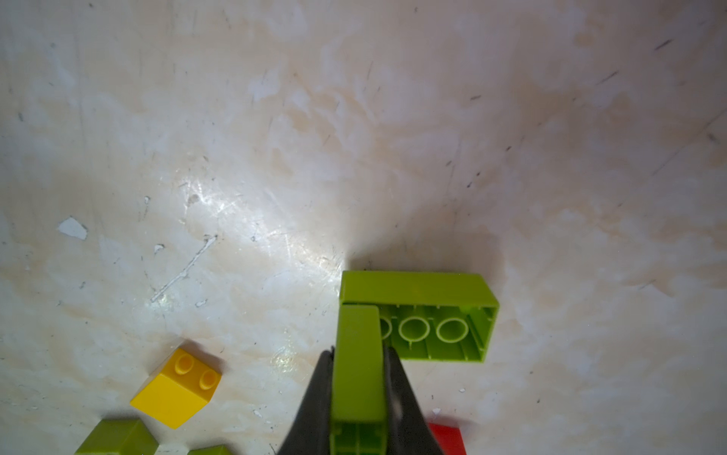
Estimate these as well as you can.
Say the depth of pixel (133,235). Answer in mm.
121 millimeters
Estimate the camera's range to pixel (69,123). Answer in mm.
102 millimeters
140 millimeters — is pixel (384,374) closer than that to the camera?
yes
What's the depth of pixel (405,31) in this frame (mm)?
86 millimeters
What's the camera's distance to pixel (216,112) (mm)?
98 millimeters
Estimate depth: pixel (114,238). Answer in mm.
123 millimeters
